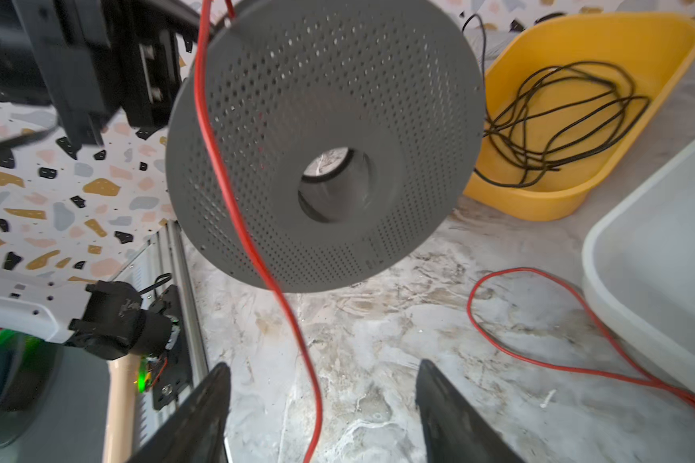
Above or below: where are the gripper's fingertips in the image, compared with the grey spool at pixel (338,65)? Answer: In the image, the gripper's fingertips are below the grey spool at pixel (338,65).
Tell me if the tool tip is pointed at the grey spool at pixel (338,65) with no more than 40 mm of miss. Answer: no
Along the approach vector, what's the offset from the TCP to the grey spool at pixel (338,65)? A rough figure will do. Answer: For the fingertips to be even with the grey spool at pixel (338,65), the arm must advance 9 cm.
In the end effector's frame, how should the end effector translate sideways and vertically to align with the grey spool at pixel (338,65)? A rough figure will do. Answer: To line the gripper up with the grey spool at pixel (338,65) in its own frame, it should move 1 cm to the right and 9 cm up.
